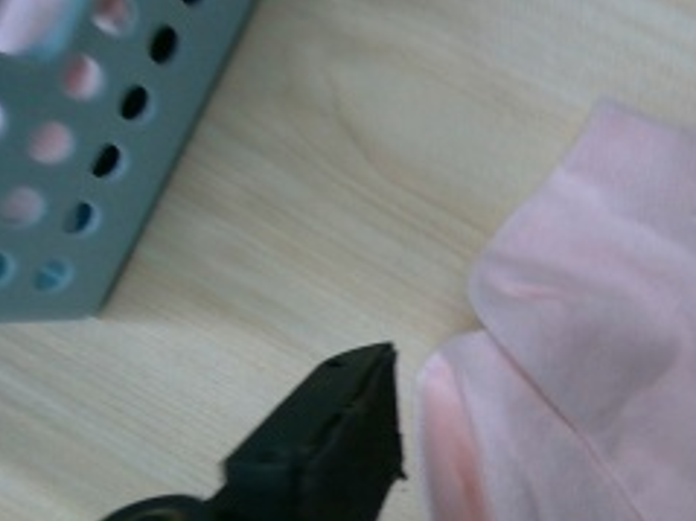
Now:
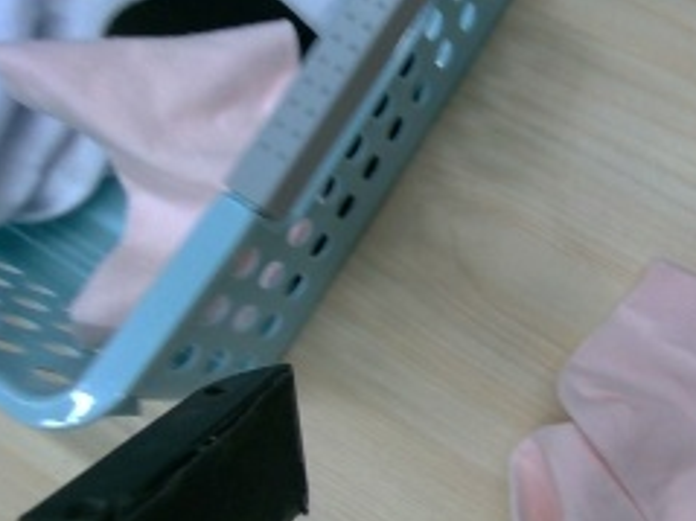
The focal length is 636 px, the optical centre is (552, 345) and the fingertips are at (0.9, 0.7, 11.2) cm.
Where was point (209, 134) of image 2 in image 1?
out of view
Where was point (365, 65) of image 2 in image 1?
out of view
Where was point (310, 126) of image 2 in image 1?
out of view
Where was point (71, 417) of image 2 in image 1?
out of view
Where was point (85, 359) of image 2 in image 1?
out of view
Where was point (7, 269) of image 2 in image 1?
out of view
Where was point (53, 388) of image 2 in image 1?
out of view
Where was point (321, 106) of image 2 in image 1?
out of view
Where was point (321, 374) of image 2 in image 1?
[180, 282]
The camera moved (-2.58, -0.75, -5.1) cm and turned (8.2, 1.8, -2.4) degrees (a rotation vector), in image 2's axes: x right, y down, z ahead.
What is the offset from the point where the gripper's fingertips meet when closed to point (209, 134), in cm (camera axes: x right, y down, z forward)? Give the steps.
In image 1: out of view, so can't triangulate
Depth by eye: about 19.0 cm
Right of the camera = (x - centre x) * depth / focal length = (209 - 552) * 19.0 / 636 = -10.2 cm
Down from the camera = (y - centre y) * depth / focal length = (134 - 345) * 19.0 / 636 = -6.3 cm
Offset = (right, down, depth) - fingertips = (-10.2, -6.3, 19.0) - (0.9, 0.7, 11.2) = (-11.1, -7.0, 7.8) cm
Between the fingers? no
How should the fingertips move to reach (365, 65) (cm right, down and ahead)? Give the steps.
In image 1: out of view, so can't triangulate
Depth by eye: about 14.6 cm
Right of the camera = (x - centre x) * depth / focal length = (365 - 552) * 14.6 / 636 = -4.3 cm
Down from the camera = (y - centre y) * depth / focal length = (65 - 345) * 14.6 / 636 = -6.4 cm
Offset = (right, down, depth) - fingertips = (-4.3, -6.4, 14.6) - (0.9, 0.7, 11.2) = (-5.2, -7.1, 3.4) cm
Between the fingers? no
